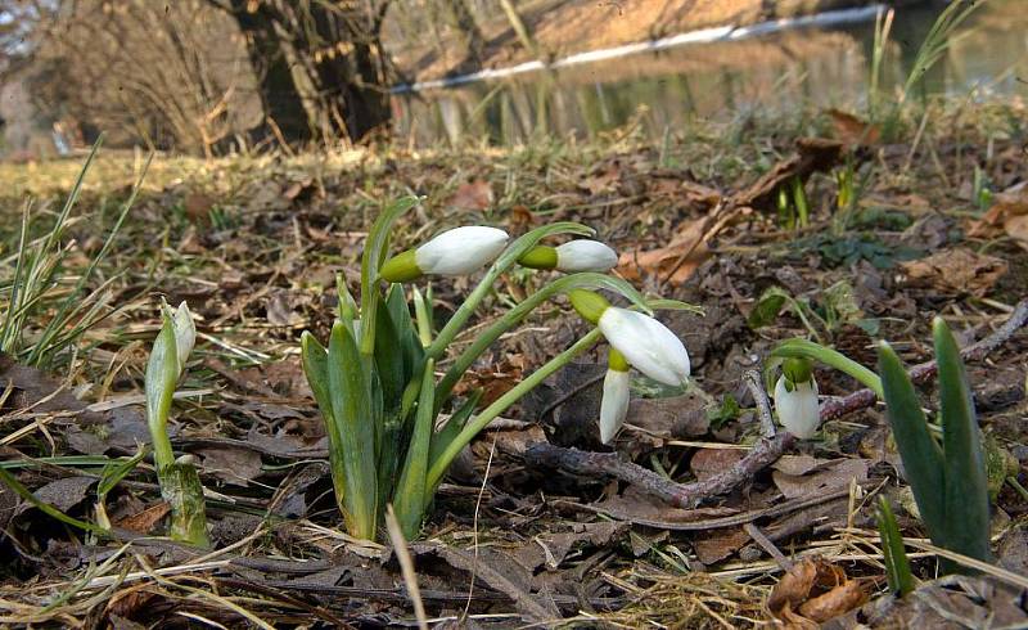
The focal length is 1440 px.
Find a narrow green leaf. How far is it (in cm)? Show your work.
Location: (960, 454)
Edge pixels: (939, 318), (973, 557)
Span in the image = √((973 - 939)² + (557 - 318)²) = 241 px
Real span ≈ 5.2 cm
Depth = focal length · real span / span in the image = 1440 · 5.2 / 241 = 31.1 cm
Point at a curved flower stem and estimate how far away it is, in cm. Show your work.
Location: (521, 315)
Edge pixels: (436, 387), (613, 277)
Span in the image = √((613 - 436)² + (387 - 277)²) = 208 px
Real span ≈ 5.2 cm
Depth = focal length · real span / span in the image = 1440 · 5.2 / 208 = 36.0 cm
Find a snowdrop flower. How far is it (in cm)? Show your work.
Location: (447, 253)
Edge pixels: (381, 273), (509, 237)
Span in the image = √((509 - 381)² + (273 - 237)²) = 133 px
Real span ≈ 3.2 cm
Depth = focal length · real span / span in the image = 1440 · 3.2 / 133 = 34.6 cm
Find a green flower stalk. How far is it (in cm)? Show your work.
Location: (158, 413)
Edge pixels: (163, 305), (184, 541)
Span in the image = √((184 - 163)² + (541 - 305)²) = 237 px
Real span ≈ 5.9 cm
Depth = focal length · real span / span in the image = 1440 · 5.9 / 237 = 35.8 cm
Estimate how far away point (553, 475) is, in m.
0.411
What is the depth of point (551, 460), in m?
0.400
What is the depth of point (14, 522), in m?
0.365
